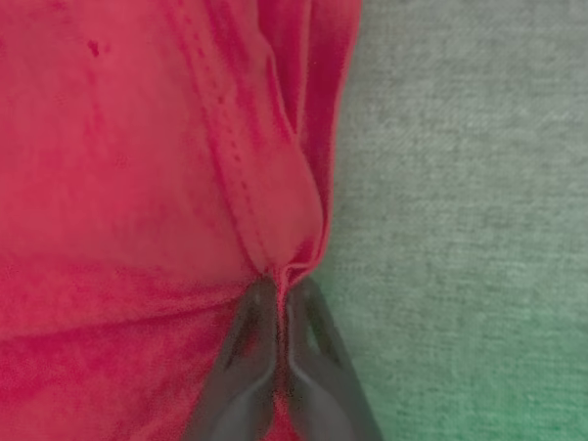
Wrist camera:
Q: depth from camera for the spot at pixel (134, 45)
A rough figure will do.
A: 9 centimetres
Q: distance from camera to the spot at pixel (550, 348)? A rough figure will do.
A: 9 centimetres
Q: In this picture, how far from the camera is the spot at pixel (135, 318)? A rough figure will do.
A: 9 centimetres
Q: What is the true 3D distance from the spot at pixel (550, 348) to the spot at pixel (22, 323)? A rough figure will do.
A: 10 centimetres
